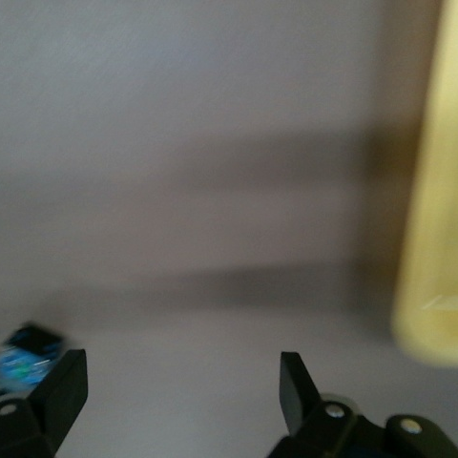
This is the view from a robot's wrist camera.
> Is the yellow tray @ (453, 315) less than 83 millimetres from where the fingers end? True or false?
false
